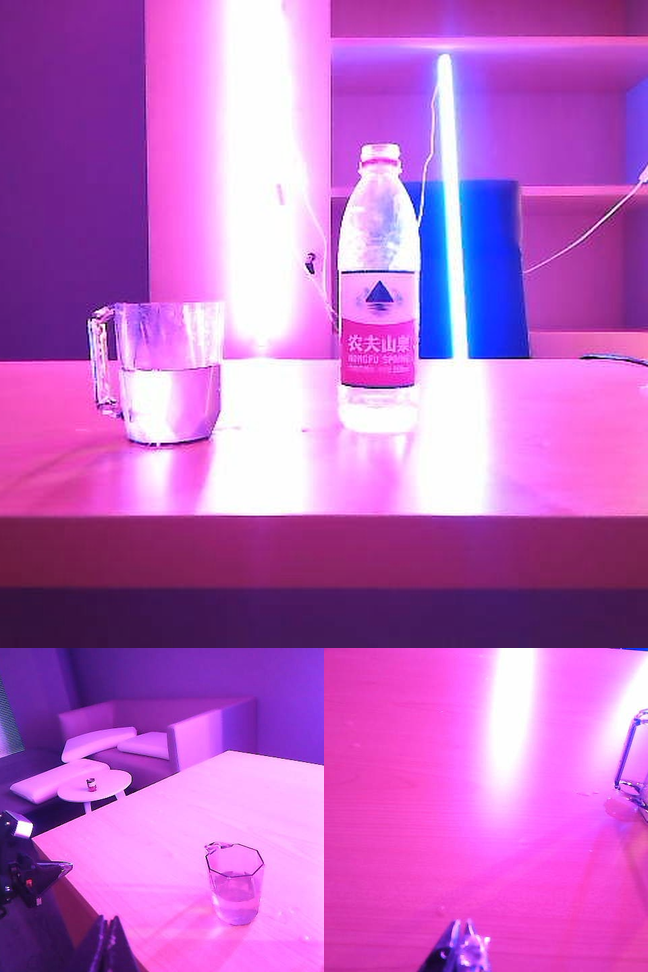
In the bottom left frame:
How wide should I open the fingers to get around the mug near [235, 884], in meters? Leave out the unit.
0.071

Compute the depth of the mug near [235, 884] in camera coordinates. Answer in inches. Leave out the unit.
16.5

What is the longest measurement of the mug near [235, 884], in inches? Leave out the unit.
4.8

